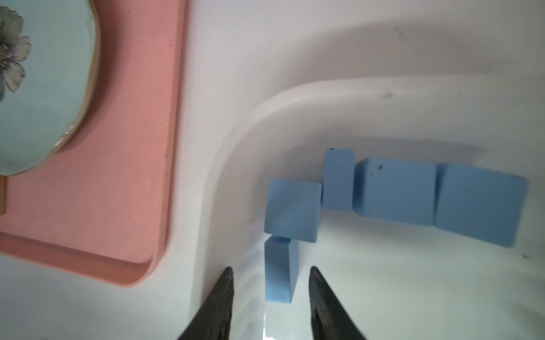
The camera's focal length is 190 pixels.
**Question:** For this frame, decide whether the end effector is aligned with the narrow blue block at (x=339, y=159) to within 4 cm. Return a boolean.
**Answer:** false

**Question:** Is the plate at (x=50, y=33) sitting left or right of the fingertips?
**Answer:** left

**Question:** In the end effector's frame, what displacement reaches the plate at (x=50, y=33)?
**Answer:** 9.1 in left, 4.6 in up, 6.7 in forward

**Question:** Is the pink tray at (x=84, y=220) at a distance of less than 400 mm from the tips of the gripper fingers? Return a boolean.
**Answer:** true

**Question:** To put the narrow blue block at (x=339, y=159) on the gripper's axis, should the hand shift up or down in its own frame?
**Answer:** up

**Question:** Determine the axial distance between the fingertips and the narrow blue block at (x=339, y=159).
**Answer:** 1.2 in

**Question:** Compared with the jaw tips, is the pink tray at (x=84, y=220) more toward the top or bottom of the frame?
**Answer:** top

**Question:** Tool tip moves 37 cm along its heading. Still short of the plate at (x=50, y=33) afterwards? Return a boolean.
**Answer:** false

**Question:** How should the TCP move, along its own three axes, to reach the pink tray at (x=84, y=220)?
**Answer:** 7.2 in left, 1.5 in down, 3.1 in forward

